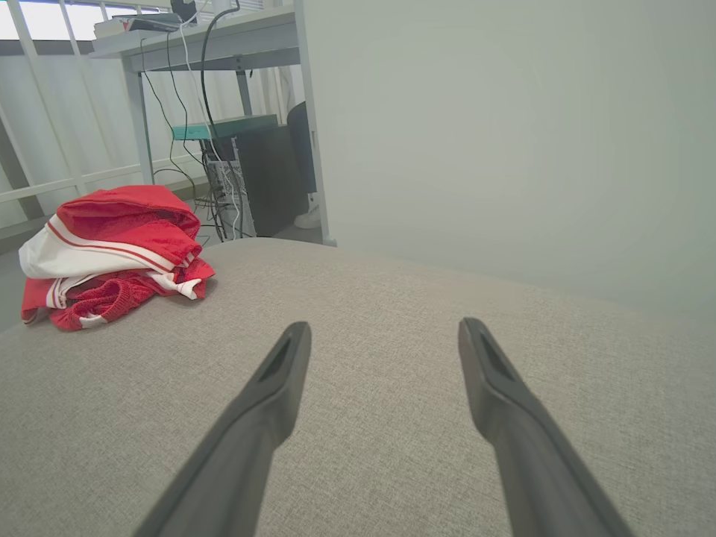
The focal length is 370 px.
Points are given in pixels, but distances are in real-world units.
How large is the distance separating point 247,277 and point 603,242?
608 mm

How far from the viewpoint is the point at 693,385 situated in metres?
0.257

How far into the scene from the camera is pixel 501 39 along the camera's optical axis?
0.631 metres

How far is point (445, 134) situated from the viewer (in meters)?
0.746

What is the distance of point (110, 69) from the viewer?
230.8cm

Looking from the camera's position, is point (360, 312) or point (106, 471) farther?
point (360, 312)

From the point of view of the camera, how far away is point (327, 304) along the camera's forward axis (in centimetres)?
41.1

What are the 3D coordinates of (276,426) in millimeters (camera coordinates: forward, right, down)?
(79, -18, 35)

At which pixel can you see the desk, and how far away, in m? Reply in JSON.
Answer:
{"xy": [215, 45], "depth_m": 1.083}

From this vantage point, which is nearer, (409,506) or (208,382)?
(409,506)

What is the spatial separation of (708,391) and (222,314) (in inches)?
17.65

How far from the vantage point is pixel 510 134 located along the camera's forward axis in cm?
67.4

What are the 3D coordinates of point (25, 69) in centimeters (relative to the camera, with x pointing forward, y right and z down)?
(198.4, -170.5, -102.0)

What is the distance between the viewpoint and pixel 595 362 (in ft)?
0.944

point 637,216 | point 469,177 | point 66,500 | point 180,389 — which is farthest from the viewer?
point 469,177

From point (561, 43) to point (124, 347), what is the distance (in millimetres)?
735

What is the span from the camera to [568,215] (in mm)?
661

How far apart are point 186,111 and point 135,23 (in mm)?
1701
